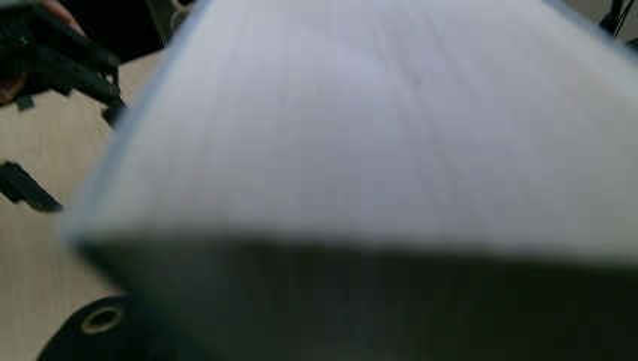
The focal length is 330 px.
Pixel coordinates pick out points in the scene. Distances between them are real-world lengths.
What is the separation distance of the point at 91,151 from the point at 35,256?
0.489 feet

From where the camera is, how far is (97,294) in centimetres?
27.6

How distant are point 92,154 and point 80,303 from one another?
8.05 inches

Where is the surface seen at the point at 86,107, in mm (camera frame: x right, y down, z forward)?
(-340, -106, 475)

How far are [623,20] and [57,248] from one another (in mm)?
1356

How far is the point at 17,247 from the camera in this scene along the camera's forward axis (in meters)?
0.315

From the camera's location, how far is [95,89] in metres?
0.231

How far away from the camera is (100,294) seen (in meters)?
0.276

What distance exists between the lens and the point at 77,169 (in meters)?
0.386

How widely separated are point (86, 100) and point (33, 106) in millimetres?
79

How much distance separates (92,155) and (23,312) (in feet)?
0.638

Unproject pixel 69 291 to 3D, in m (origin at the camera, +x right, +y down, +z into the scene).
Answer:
(-0.215, 0.096, 0.280)

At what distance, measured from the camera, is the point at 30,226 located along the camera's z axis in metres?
0.332

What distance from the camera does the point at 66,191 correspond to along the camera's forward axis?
361mm

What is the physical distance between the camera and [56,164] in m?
0.394

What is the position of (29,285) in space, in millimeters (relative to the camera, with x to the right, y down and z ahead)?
(-255, 93, 287)

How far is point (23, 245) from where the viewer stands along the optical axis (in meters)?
0.316
